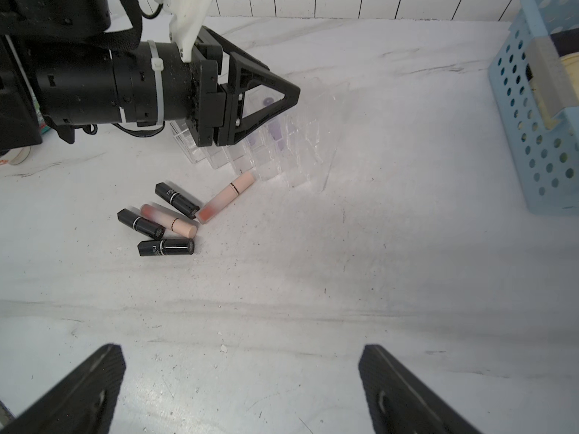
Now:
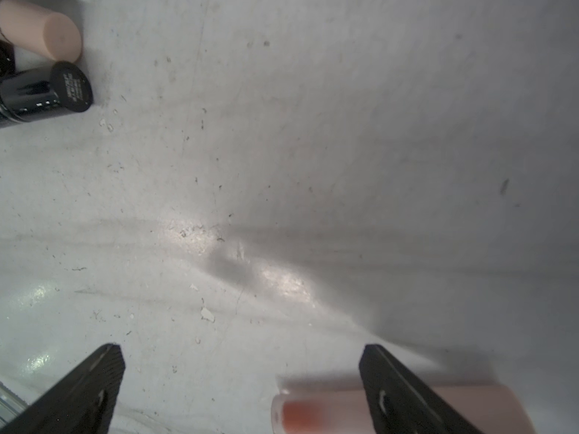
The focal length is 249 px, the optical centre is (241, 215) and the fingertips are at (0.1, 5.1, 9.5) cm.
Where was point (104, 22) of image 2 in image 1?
[206, 229]
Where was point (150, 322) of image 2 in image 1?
[190, 357]
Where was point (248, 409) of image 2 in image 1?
[237, 413]
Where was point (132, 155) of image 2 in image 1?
[204, 272]
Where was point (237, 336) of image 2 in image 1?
[237, 360]
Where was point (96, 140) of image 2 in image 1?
[190, 265]
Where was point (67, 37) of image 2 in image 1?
[194, 232]
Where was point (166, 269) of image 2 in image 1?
[207, 324]
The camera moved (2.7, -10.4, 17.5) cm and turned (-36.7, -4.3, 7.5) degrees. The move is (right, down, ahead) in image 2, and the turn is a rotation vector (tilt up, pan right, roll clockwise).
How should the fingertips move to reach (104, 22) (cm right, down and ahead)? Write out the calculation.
Match in image 1: (206, 229)
Lens distortion: small
Corrected for the turn = (206, 229) rotated by (36.7, 4.3, -7.5) degrees = (211, 56)
Shift in x = 211 - 104 = 107 px
Pixels from centre = 211 - 241 = -30 px
Depth = (focal length * move right - pixels from centre * move ahead) / shift = (249 * 2.7 - (-30) * 17.5) / 107 = (672.3 - (-525)) / 107 = 1197.3 / 107 = 11.2 cm
Right of the camera: about -6.1 cm
Down from the camera: about -8.1 cm
From the fingertips = (right, down, depth) - fingertips = (-6.1, -8.1, 11.2) - (0.1, 5.1, 9.5) = (-6.2, -13.2, 1.7) cm
If I closed now, would that point be between the fingertips? no
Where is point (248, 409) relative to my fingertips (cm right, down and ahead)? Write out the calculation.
Match in image 1: (237, 413)
Lens distortion: small
Corrected for the turn = (237, 413) rotated by (36.7, 4.3, -7.5) degrees = (266, 221)
Shift in y = 221 - 409 = -188 px
Pixels from centre = 221 - 215 = 6 px
Depth = (focal length * move down - pixels from centre * move ahead) / shift = (249 * (-10.4) - 6 * 17.5) / (-188) = (-2589.6 - 105) / (-188) = -2694.6 / (-188) = 14.3 cm
Right of the camera: about 0.4 cm
Down from the camera: about 10.4 cm
From the fingertips = (right, down, depth) - fingertips = (0.4, 10.4, 14.3) - (0.1, 5.1, 9.5) = (0.3, 5.3, 4.8) cm
If I closed now, would that point be between the fingertips? no
